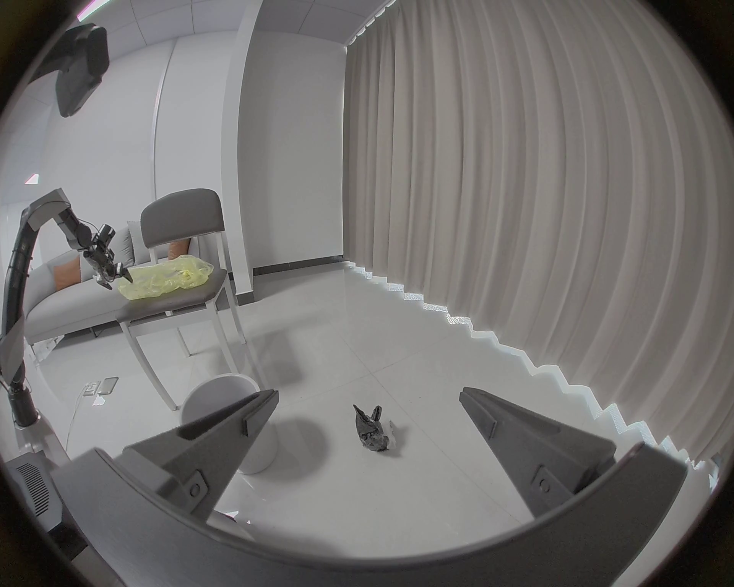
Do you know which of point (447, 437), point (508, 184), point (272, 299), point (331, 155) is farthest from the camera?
point (331, 155)

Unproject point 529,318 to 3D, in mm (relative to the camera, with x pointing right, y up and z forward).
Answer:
(785, -119, 793)

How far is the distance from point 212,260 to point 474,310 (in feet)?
5.776

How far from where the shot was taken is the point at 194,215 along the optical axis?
64.2 cm

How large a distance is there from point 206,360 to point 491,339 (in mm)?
1552

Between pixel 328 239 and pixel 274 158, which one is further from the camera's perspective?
pixel 328 239

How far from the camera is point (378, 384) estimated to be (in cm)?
76.3

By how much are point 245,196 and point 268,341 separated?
154.5 cm

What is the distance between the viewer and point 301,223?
6.790 ft

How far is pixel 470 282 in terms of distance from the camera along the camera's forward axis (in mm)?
1094

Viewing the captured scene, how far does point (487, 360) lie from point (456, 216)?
2.715 ft

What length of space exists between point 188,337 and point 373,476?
1281 millimetres

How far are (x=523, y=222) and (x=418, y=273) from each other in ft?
2.631

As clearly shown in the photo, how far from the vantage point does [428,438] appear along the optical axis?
1.766ft

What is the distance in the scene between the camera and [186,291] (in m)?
0.497

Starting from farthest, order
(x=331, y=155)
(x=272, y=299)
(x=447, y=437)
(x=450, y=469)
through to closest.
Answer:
(x=331, y=155)
(x=272, y=299)
(x=447, y=437)
(x=450, y=469)

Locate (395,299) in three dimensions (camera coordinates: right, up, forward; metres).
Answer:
(0.217, -0.042, 1.513)

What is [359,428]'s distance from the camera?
47.1 cm

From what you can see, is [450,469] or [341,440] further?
[341,440]

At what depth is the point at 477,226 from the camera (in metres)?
0.972

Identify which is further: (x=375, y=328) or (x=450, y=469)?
(x=375, y=328)

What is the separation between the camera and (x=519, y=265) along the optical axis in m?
0.812

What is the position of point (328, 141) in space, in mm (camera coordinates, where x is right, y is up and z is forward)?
(-440, 1715, 1881)
